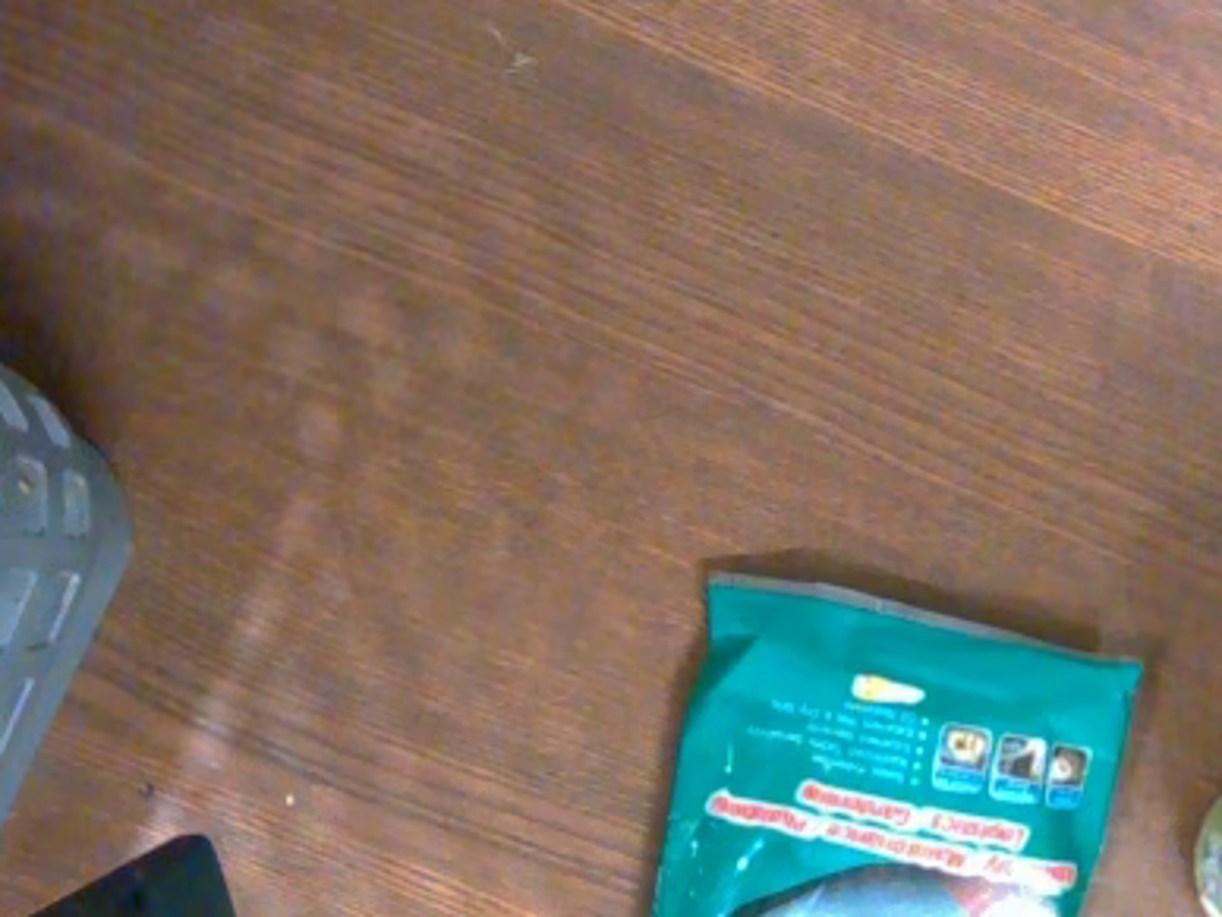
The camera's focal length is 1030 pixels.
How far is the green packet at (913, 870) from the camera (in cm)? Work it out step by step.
Actual size ~ 12.9 cm
Opposite edges: (669, 827), (1081, 901)
Size in pixels = sqrt((1081 - 669)**2 + (901 - 827)**2) = 419 px
Depth = focal length * actual size / size in pixels = 1030 * 12.9 / 419 = 31.7 cm
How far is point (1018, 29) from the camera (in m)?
0.361
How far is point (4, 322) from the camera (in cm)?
33.4
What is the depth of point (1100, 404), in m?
0.350
